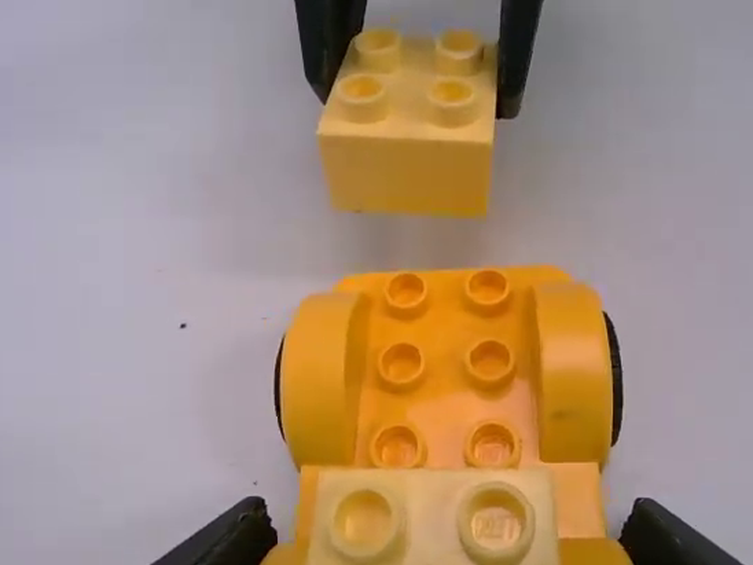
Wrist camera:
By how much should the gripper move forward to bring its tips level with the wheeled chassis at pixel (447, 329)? about 2.4 centimeters
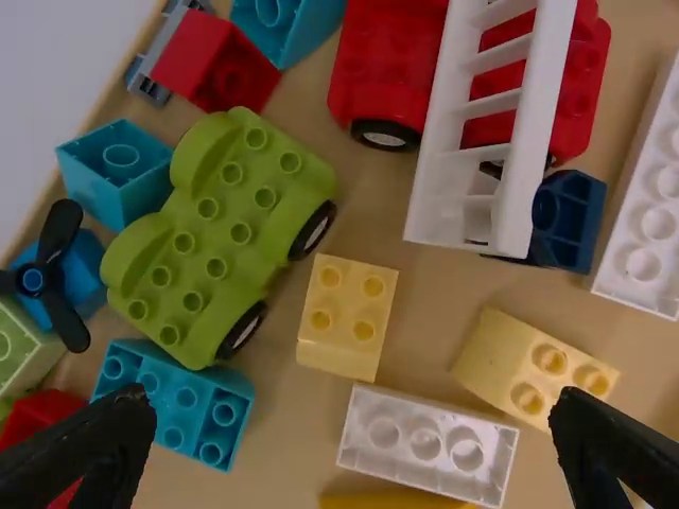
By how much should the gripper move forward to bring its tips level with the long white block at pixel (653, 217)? about 7.4 centimeters
